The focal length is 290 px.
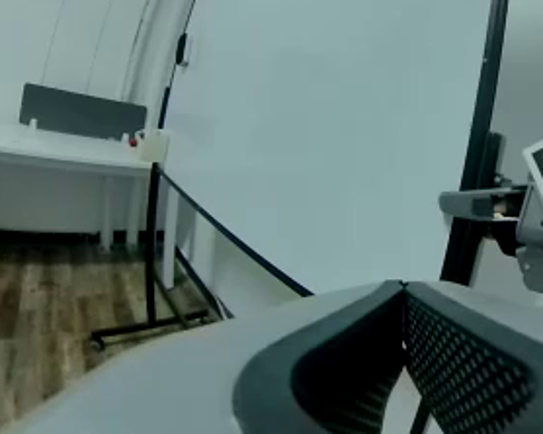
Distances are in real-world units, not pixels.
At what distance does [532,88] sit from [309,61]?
492mm

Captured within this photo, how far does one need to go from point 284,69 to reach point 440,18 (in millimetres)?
328

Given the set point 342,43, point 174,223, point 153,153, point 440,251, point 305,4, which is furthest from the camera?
point 174,223

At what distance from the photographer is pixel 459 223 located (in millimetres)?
290

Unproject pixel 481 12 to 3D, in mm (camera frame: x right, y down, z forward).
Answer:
(226, -237, 225)

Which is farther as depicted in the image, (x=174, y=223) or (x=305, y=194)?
(x=174, y=223)

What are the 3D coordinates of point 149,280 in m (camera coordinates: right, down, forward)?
(-0.538, 0.282, 1.406)

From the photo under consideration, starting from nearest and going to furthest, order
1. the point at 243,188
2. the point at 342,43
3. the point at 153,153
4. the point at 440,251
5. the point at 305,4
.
the point at 440,251 → the point at 342,43 → the point at 305,4 → the point at 243,188 → the point at 153,153

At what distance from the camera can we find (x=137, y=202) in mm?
2261

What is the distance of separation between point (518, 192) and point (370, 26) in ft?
1.069

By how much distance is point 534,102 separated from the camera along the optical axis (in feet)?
1.369

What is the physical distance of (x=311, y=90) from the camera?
0.475 m

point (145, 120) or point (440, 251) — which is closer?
point (440, 251)

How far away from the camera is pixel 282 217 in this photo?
557mm

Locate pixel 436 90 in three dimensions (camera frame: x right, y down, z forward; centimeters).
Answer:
(18.8, -14.8, 28.9)

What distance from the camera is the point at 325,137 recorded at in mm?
453

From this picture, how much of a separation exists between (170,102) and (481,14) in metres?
1.126

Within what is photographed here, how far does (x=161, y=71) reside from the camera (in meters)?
2.034

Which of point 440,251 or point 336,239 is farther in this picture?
point 336,239

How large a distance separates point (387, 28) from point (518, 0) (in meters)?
0.463

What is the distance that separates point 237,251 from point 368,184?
3.989 feet

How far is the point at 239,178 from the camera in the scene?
2.231ft

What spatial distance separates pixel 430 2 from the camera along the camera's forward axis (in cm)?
27.7
